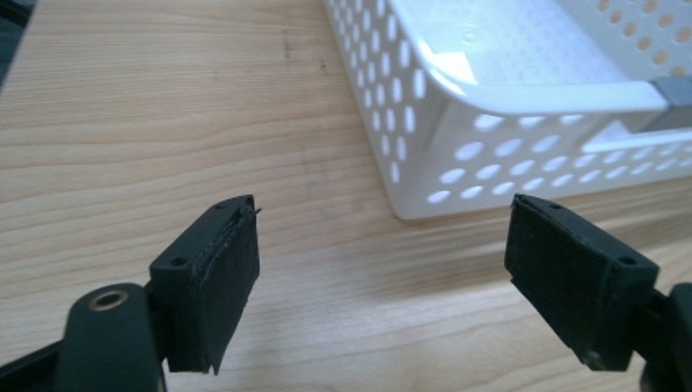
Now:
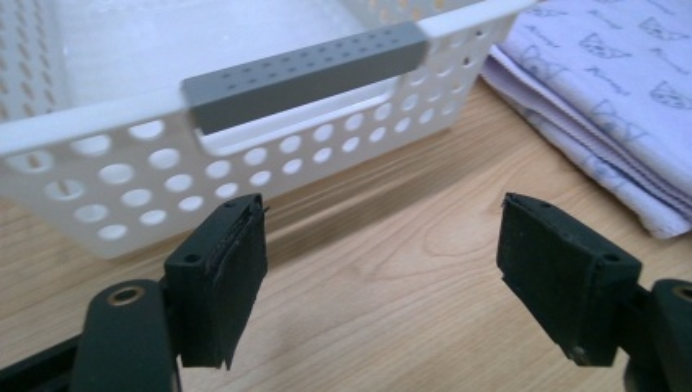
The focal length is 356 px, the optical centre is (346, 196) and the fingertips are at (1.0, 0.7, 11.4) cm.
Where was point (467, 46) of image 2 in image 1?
out of view
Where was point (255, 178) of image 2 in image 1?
[560, 179]
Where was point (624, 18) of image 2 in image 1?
out of view
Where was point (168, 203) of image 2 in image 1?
[492, 183]
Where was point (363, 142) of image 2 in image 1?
[650, 169]
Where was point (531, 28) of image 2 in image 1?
out of view
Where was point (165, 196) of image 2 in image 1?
[499, 176]
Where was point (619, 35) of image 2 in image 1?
out of view
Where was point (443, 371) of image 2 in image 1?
out of view
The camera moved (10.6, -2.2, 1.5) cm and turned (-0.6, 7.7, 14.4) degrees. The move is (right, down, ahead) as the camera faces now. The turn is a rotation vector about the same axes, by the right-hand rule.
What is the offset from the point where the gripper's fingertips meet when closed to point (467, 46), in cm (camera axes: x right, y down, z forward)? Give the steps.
In image 1: out of view, so can't triangulate
Depth ≈ 15.1 cm
Right of the camera = (x − centre x) × depth / focal length = (467 − 346) × 15.1 / 356 = 5.1 cm
Down from the camera = (y − centre y) × depth / focal length = (46 − 196) × 15.1 / 356 = -6.4 cm
Offset = (right, down, depth) − fingertips = (5.1, -6.4, 15.1) − (1.0, 0.7, 11.4) = (4.1, -7.1, 3.7) cm
Between the fingers? no
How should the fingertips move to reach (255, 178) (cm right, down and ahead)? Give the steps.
In image 1: (560, 179)
Lens distortion: small
Corrected for the turn = (560, 179) rotated by (0.6, -7.7, -14.4) degrees = (490, 133)
Disparity in x = 490 − 255 = 235 px
Pixels from centre = 490 − 346 = 144 px
Depth = (focal length × move right − pixels from centre × move ahead) / disparity = (356 × 10.6 − 144 × 1.5) / 235 = (3773.6 − 216) / 235 = 3557.6 / 235 = 15.1 cm
Right of the camera = (x − centre x) × depth / focal length = (255 − 346) × 15.1 / 356 = -3.9 cm
Down from the camera = (y − centre y) × depth / focal length = (178 − 196) × 15.1 / 356 = -0.8 cm
Offset = (right, down, depth) − fingertips = (-3.9, -0.8, 15.1) − (1.0, 0.7, 11.4) = (-4.9, -1.5, 3.7) cm
Between the fingers? no
